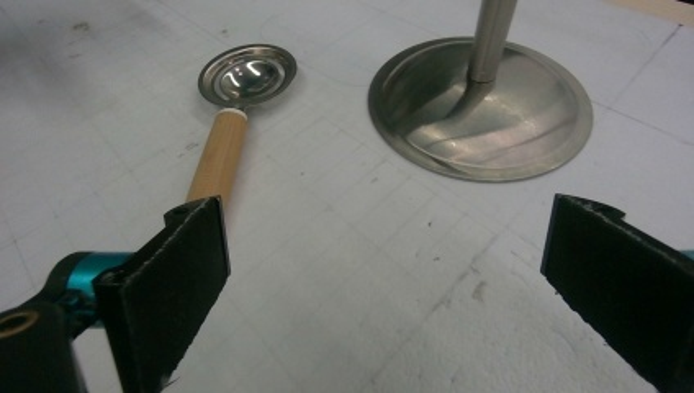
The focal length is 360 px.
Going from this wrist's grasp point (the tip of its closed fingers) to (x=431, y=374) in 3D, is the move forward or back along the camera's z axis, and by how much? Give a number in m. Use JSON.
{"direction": "forward", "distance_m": 0.035}

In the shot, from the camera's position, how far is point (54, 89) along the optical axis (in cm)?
29.3

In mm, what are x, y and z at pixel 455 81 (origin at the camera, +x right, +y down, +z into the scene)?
(77, -81, 249)

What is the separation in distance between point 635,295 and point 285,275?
14.2 centimetres

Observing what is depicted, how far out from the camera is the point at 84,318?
62mm

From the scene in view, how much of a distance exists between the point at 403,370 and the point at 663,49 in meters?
0.294

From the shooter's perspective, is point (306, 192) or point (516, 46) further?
point (516, 46)

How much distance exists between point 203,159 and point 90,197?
8.0cm

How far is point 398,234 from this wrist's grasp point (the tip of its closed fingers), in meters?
0.078

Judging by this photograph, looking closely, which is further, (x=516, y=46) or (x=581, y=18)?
(x=581, y=18)

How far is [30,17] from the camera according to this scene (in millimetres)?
373

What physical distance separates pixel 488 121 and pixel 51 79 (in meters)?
0.354

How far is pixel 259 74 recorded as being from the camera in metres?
0.266

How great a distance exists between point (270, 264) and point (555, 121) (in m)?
0.188

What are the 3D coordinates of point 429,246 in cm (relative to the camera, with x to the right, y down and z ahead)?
(4.2, 2.6, 18.2)

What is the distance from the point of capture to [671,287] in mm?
61

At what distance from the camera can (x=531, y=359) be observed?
147 mm

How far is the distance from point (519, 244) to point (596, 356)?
0.181ft

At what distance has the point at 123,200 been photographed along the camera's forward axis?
0.217m

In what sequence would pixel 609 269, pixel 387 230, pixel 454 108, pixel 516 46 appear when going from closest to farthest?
pixel 609 269 < pixel 387 230 < pixel 454 108 < pixel 516 46

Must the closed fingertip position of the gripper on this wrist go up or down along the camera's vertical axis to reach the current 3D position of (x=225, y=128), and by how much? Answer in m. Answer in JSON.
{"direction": "up", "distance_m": 0.048}

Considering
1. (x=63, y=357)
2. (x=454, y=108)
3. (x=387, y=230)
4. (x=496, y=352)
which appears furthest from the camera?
(x=454, y=108)

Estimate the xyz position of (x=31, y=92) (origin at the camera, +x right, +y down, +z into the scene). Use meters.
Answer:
(-0.261, -0.086, 0.293)

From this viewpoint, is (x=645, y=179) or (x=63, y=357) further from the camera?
(x=645, y=179)

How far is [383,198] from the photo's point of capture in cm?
20.2

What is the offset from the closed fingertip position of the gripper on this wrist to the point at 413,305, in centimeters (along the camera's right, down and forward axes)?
(2.2, 4.4, 5.3)

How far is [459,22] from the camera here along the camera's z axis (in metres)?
0.304
